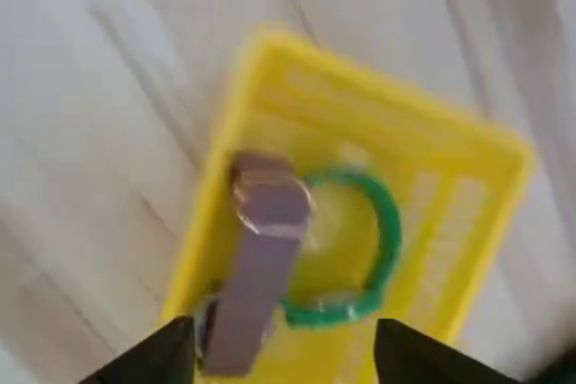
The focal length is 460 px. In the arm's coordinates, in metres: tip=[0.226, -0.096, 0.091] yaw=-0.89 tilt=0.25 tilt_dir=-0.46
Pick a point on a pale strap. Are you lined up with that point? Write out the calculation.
Pale strap: pixel (253, 270)
Spot straight below the gripper: (233, 269)
Gap right in the picture ≈ 0.008 m
Gap up in the picture ≈ -0.003 m
Picture right, in the arm's axes = (cos(yaw), sin(yaw)) = (cos(-0.89), sin(-0.89)) = (0.629, -0.777)
Picture up, in the arm's axes = (-sin(yaw), cos(yaw)) = (0.777, 0.629)
Move = gap right × picture right + gap up × picture up = 0.008 × (0.629, -0.777) + (-0.003) × (0.777, 0.629) = (0.003, -0.008) m
Target = tip + move = (0.226, -0.096) + (0.003, -0.008) = (0.229, -0.104) m
Distance to move = √(0.003² + (-0.008)²) = 0.009 m
Lined up (within 0.02 m)? 0.009 < 0.02, so yes
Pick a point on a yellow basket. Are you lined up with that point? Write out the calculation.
Yellow basket: pixel (455, 214)
Spot straight below the gripper: (233, 269)
Gap right in the picture ≈ 0.096 m
Gap up in the picture ≈ 0.015 m
Picture right, in the arm's axes = (cos(yaw), sin(yaw)) = (cos(-0.89), sin(-0.89)) = (0.629, -0.777)
Picture up, in the arm's axes = (-sin(yaw), cos(yaw)) = (0.777, 0.629)
Move = gap right × picture right + gap up × picture up = 0.096 × (0.629, -0.777) + 0.015 × (0.777, 0.629) = (0.072, -0.065) m
Target = tip + move = (0.226, -0.096) + (0.072, -0.065) = (0.298, -0.161) m
Distance to move = √(0.072² + (-0.065)²) = 0.097 m
Lined up (within 0.02 m)? 0.097 ≥ 0.02, so no
